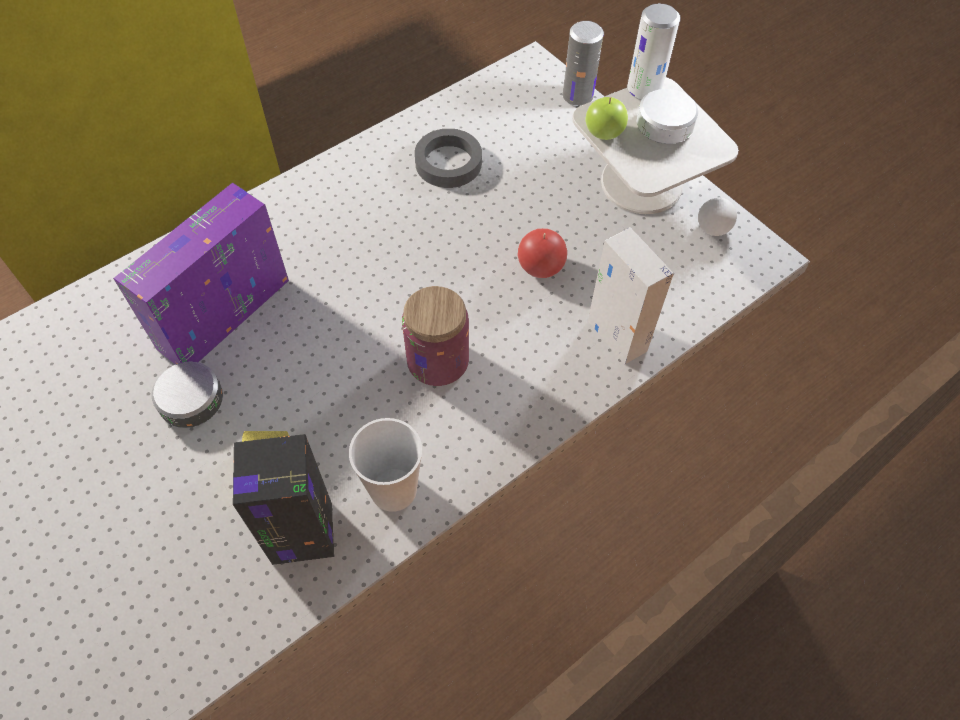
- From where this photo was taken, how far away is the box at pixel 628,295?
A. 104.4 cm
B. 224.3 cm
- A
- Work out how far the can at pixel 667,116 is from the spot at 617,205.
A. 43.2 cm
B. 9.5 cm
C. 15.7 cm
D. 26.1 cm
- C
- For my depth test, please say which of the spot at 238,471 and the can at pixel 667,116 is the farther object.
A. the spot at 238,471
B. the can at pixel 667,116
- B
